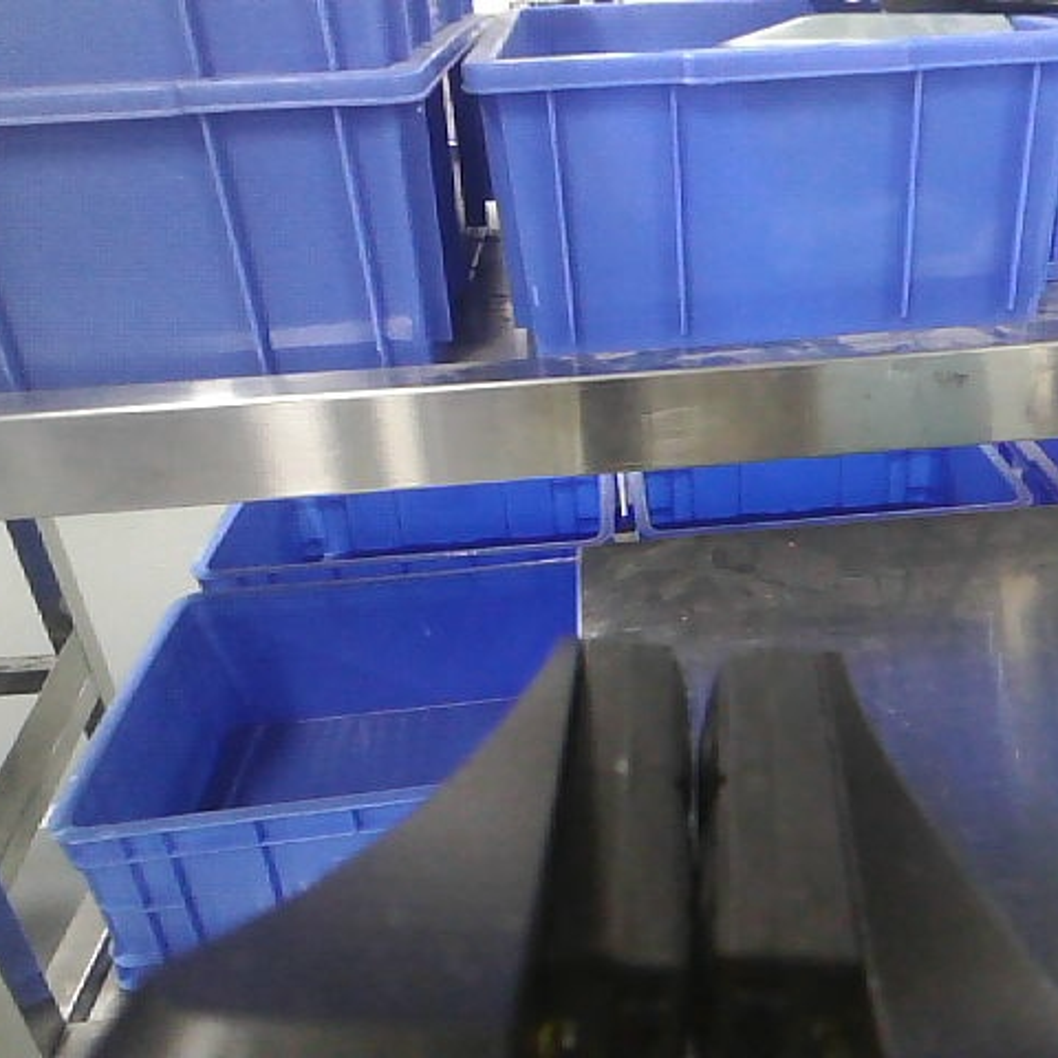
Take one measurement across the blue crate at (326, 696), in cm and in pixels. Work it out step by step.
True size ≈ 50.1 cm
Opposite edges: (64, 847), (565, 560)
Size in the image = √((565 − 64)² + (847 − 560)²) = 577 px
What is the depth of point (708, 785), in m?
0.093
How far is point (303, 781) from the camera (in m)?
1.080
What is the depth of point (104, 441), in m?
0.575
